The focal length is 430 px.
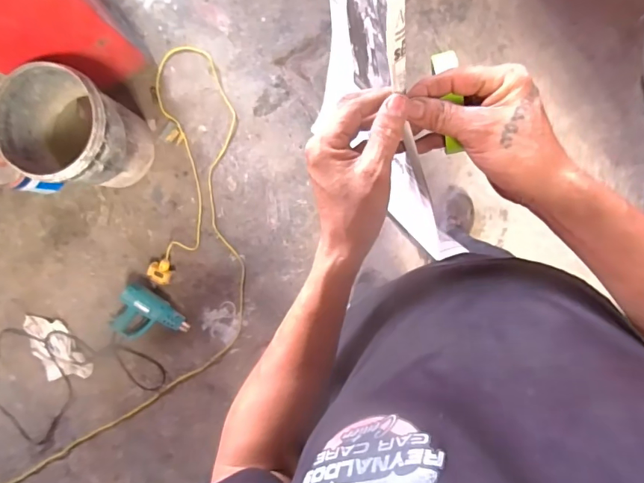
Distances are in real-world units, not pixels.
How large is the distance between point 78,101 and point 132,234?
441 millimetres

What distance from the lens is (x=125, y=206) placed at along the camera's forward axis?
145.7 centimetres

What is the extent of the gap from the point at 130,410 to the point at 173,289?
17.56 inches

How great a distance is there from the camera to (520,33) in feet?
4.36

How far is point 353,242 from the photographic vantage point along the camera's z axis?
351 mm

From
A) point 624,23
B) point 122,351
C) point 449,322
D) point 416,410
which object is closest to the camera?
point 416,410

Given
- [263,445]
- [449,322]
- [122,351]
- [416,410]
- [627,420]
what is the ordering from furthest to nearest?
[122,351], [263,445], [449,322], [416,410], [627,420]

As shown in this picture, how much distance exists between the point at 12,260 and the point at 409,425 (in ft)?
5.60

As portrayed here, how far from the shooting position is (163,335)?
4.653 ft

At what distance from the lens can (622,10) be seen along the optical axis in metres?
1.22

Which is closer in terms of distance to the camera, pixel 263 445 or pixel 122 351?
pixel 263 445

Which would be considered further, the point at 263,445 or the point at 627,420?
the point at 263,445

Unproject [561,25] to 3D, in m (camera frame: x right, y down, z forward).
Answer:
(0.699, -0.633, 1.284)

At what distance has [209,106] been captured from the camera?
4.697 ft

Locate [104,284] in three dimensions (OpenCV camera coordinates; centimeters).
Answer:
(-76.2, 15.2, 147.0)

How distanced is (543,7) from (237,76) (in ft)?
3.13

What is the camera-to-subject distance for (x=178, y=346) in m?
1.44

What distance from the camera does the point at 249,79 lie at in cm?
141.7

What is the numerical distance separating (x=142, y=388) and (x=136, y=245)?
489 mm

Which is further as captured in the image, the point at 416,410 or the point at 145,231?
the point at 145,231

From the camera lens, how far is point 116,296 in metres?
1.47

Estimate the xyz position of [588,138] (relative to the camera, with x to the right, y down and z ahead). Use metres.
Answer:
(0.810, -0.313, 1.329)

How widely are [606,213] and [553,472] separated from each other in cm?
19.7
